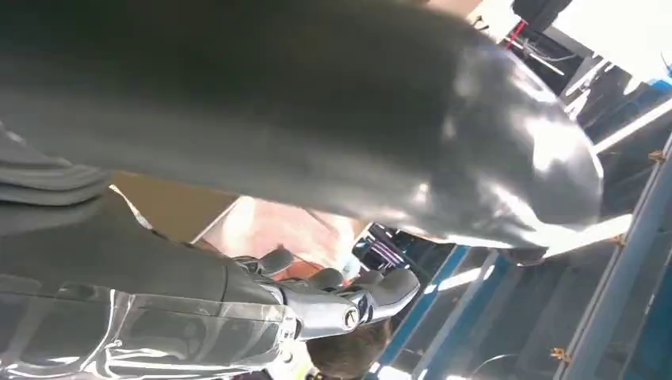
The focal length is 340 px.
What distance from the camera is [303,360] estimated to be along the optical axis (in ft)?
6.362
